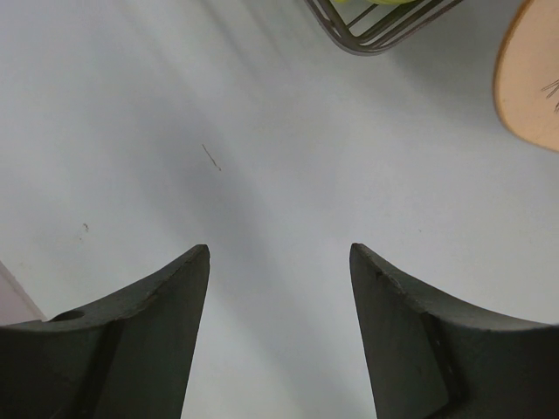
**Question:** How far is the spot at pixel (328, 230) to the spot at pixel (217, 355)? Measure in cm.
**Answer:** 16.2 cm

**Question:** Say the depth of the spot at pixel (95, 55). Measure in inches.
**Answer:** 10.5 in

